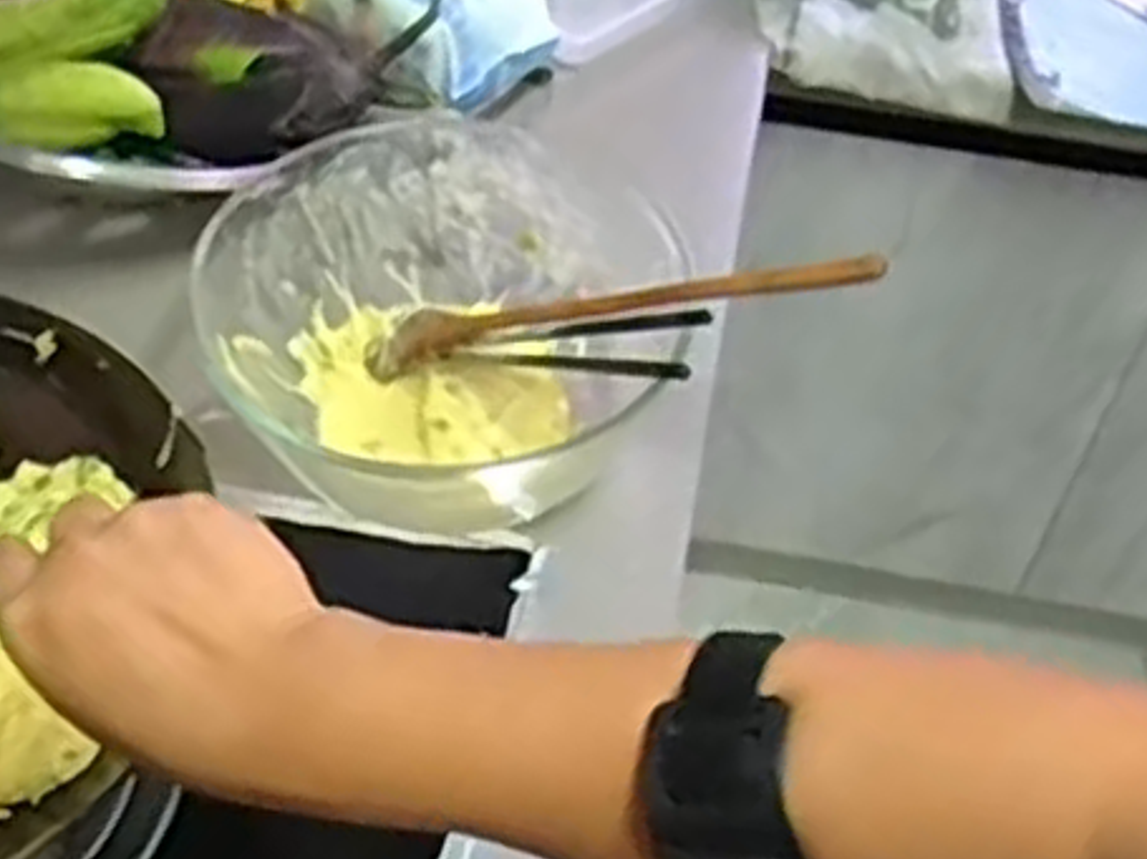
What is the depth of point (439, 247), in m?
0.78
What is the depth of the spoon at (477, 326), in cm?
79.9
